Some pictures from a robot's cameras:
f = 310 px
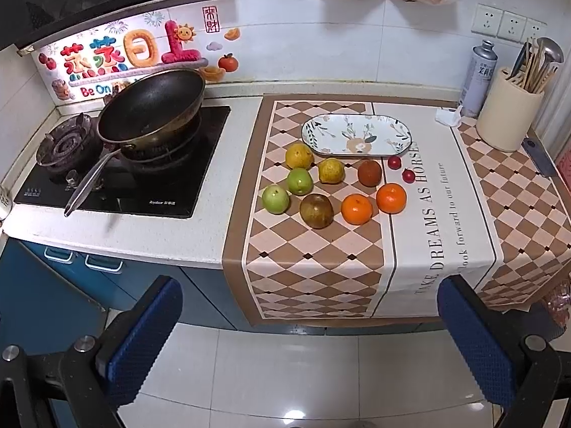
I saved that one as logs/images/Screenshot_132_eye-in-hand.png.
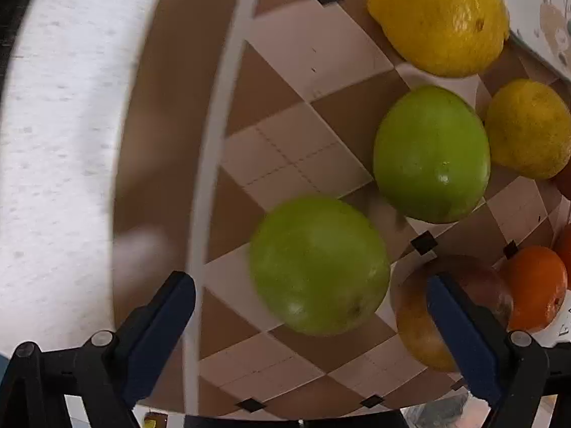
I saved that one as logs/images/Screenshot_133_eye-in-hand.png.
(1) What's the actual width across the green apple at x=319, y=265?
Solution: 0.063 m
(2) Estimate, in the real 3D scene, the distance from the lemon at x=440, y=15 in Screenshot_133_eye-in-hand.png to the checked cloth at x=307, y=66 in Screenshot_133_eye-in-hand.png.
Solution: 0.075 m
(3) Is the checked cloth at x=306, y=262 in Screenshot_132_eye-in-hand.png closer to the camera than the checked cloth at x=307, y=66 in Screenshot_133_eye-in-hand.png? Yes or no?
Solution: No
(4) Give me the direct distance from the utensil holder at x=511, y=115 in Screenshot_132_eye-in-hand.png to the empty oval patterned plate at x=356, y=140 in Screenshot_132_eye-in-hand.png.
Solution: 0.429 m
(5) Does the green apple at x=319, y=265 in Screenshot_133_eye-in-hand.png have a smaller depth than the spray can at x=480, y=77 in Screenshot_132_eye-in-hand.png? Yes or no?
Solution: Yes
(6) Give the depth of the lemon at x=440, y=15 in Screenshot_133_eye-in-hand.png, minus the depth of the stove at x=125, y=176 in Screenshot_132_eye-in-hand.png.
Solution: -0.598 m
